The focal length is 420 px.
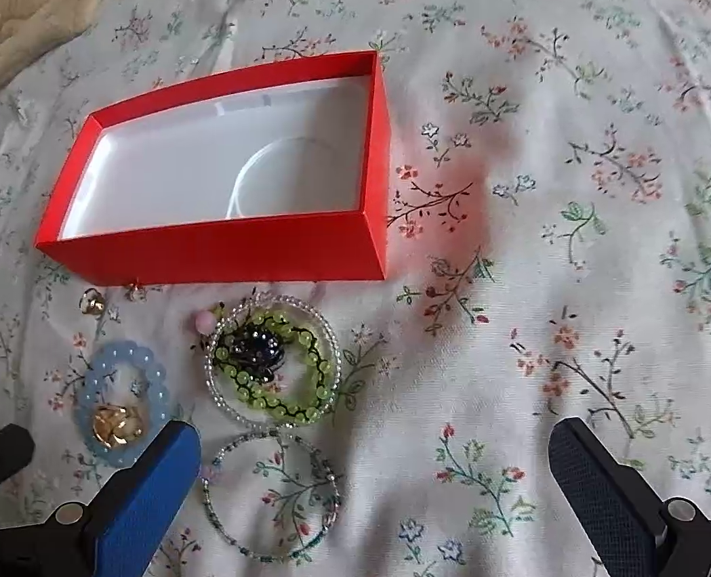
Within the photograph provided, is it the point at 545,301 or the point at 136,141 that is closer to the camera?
the point at 545,301

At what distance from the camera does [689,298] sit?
5.90 inches

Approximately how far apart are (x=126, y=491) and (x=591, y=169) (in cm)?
22.7

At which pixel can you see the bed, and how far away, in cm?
(613, 234), 16.7 cm

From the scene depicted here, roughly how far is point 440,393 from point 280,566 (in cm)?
10.2

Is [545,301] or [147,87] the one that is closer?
[545,301]

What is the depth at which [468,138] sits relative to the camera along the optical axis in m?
0.206

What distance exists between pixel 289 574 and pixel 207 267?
0.143m

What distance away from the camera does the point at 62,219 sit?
0.189 m

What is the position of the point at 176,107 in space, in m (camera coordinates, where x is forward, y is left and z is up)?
(0.202, 0.100, 0.101)

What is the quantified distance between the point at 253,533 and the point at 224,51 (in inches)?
12.10

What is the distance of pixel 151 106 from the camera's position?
0.661ft

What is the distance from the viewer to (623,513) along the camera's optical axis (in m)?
0.061

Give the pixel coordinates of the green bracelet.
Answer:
(274, 363)

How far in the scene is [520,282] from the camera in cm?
16.7

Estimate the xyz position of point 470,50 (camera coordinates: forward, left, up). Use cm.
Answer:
(22.4, -7.0, 15.0)

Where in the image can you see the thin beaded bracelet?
(272, 495)

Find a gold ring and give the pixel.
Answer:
(116,424)

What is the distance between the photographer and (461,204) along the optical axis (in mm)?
191

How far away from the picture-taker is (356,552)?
146 millimetres

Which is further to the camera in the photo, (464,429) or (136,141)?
(136,141)

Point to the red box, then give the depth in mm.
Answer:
[219,180], 185 mm
